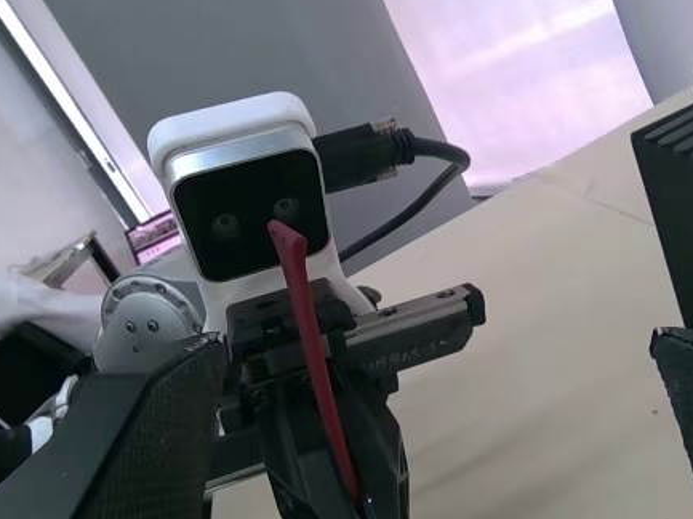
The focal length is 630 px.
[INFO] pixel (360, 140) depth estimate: 0.196 meters
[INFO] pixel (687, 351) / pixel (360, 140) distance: 0.126 meters
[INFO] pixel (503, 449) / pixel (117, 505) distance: 0.308 meters
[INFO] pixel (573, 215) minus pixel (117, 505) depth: 0.510 meters
